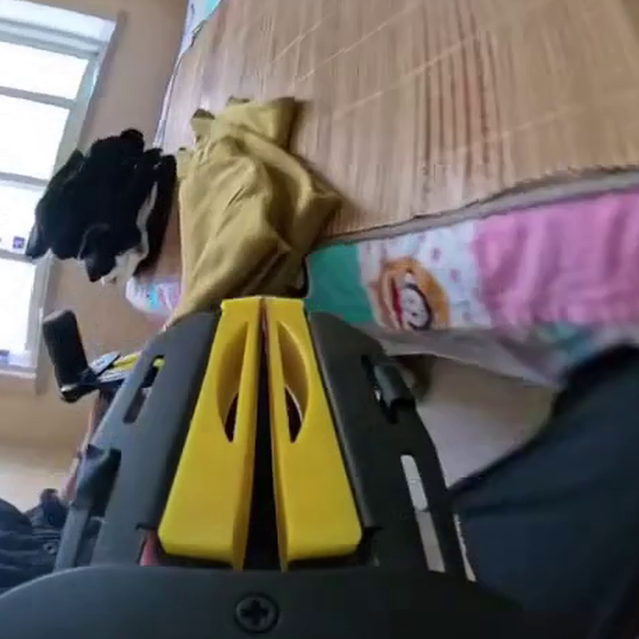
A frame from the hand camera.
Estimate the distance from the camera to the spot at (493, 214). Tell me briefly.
0.224 m.

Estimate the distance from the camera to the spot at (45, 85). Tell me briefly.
1.434 m.

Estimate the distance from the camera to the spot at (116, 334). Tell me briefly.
1.588 m.

